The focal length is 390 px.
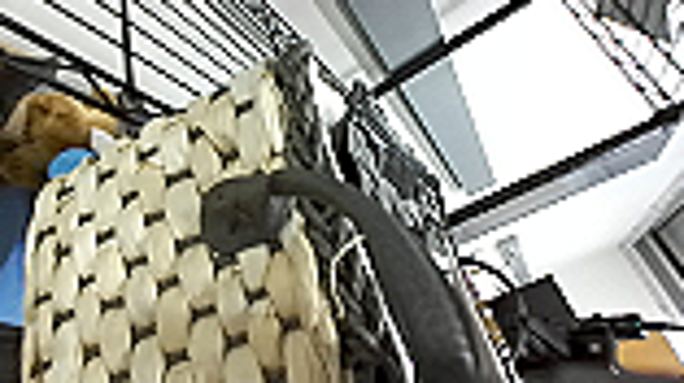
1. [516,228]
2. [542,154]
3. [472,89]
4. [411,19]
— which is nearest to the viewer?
[411,19]

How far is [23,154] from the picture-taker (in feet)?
1.572

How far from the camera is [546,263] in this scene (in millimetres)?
3403

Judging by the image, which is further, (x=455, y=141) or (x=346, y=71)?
(x=455, y=141)

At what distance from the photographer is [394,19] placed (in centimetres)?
71.8

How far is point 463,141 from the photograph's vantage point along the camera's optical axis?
3.727 ft

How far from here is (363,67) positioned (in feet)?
2.647

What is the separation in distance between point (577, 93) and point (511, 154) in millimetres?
298

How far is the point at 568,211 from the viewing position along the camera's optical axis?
97.41 inches

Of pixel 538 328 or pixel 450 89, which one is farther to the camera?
pixel 450 89

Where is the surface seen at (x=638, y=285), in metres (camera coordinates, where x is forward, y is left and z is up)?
(3.330, -2.506, -0.794)

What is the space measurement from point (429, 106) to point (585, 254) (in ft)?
10.910

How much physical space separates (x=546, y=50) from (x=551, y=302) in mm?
1291

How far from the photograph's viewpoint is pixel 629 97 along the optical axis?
4.211 ft

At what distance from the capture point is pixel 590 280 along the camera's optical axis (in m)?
3.374

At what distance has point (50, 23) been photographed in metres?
0.588

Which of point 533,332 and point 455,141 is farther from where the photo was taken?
point 455,141

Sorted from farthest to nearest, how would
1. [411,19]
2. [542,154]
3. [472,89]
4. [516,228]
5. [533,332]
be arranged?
1. [516,228]
2. [542,154]
3. [472,89]
4. [411,19]
5. [533,332]

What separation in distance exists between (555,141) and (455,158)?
486mm

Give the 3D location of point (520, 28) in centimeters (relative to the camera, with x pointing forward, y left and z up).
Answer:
(88.4, -39.3, 36.0)

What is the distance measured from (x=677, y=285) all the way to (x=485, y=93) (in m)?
3.321

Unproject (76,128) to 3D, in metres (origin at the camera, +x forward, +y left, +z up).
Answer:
(0.519, 0.360, 0.086)

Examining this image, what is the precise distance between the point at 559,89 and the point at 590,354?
91.2cm
